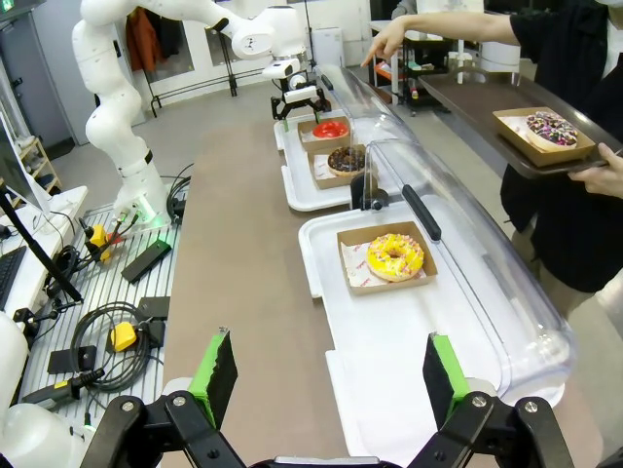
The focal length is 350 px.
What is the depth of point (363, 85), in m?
0.817
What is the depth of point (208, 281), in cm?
62.5
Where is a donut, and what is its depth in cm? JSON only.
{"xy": [394, 258], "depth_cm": 56.1}
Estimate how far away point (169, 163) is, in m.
2.822
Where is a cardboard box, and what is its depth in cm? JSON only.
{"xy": [366, 234], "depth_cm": 62.2}
